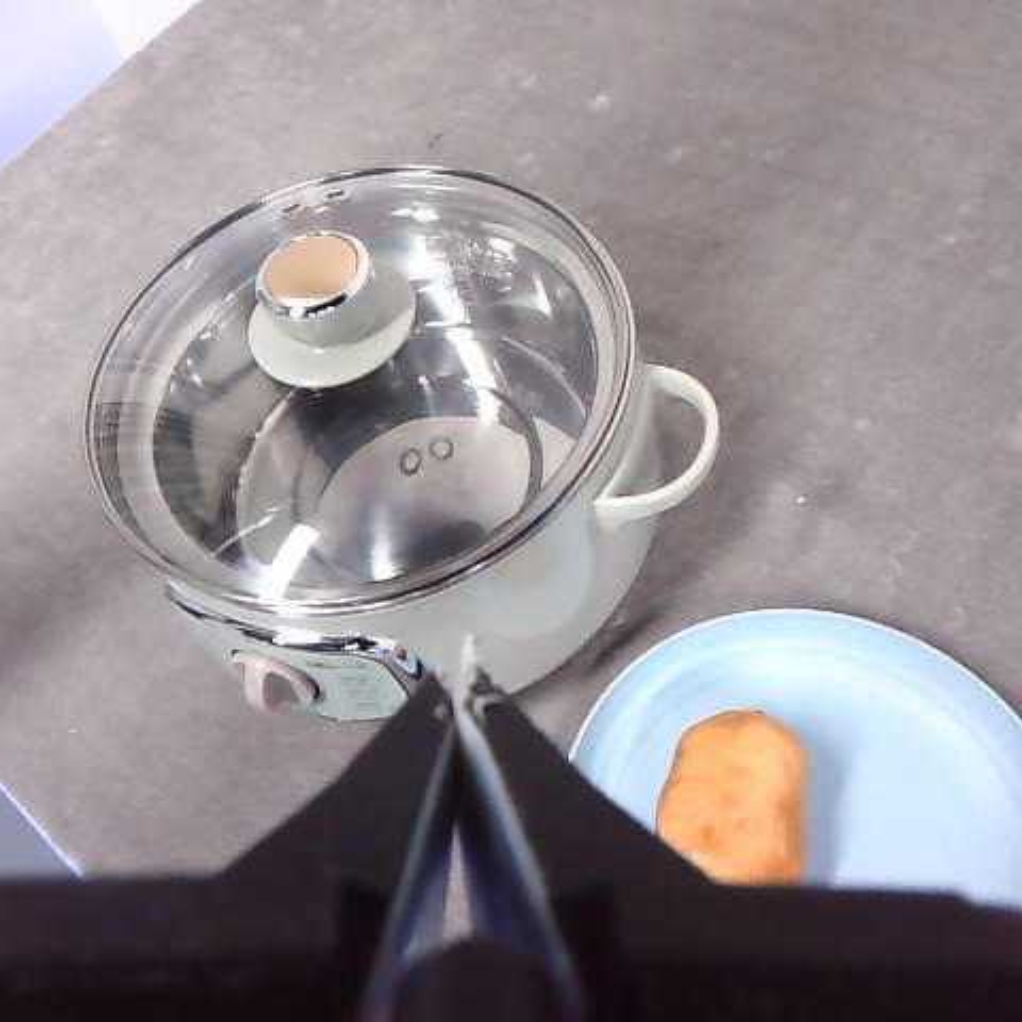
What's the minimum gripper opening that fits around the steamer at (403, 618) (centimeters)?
approximately 23.5 centimeters

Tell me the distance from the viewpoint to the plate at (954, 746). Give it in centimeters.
approximately 40.6 centimeters

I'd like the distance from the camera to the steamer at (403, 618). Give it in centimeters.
approximately 36.7 centimeters

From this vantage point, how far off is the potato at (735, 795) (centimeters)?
approximately 36.7 centimeters

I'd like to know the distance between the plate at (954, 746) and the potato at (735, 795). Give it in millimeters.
approximately 110 millimeters

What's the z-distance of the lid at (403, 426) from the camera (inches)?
approximately 20.9 inches

